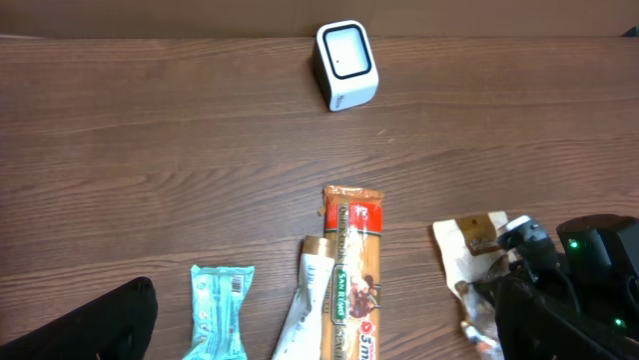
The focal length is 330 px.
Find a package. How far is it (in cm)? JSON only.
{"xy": [351, 203], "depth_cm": 50.4}
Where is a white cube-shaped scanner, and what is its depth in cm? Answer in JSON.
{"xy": [344, 69], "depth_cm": 53.1}
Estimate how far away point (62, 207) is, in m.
0.458
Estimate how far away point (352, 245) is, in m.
0.481
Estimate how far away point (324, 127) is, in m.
0.570
